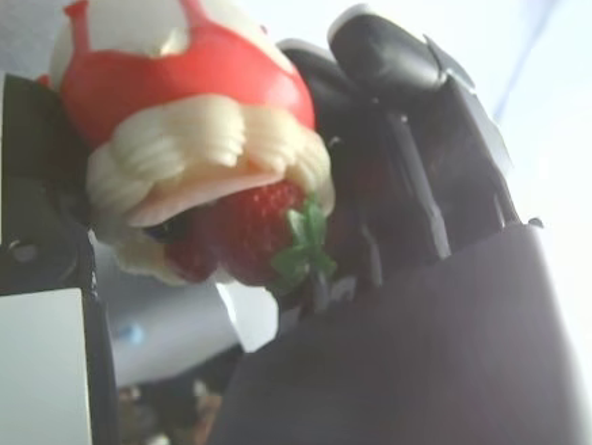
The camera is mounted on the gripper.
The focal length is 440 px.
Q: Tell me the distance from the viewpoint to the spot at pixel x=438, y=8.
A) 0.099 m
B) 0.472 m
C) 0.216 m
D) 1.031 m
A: C
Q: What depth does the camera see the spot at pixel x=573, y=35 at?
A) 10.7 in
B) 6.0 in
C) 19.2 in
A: A
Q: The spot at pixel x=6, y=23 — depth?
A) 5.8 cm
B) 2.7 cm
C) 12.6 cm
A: C
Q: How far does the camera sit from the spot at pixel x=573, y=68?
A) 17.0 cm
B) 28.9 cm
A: B
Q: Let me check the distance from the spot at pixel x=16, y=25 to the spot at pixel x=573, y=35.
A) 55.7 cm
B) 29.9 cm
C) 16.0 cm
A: B
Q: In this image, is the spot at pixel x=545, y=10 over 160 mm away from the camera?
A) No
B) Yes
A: B
